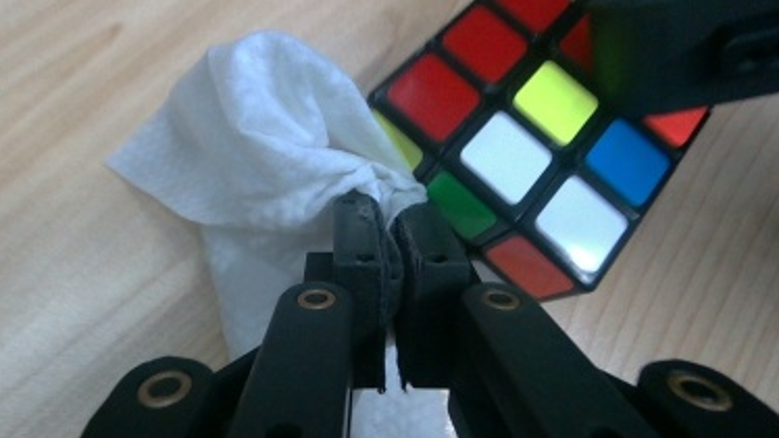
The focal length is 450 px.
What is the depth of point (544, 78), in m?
0.093
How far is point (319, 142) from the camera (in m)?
0.089
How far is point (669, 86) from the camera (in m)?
0.083
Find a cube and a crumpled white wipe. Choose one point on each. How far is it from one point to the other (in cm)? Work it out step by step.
Cube: at (525, 138), depth ~ 9.0 cm
Crumpled white wipe: at (263, 132), depth ~ 8.5 cm
Gap in the image plane ~ 5.1 cm
Depth gap = 9.0 - 8.5 = 0.5 cm
Distance = sqrt(gap in the image plane**2 + depth gap**2) = sqrt(5.1**2 + 0.5**2) = 5.1 cm
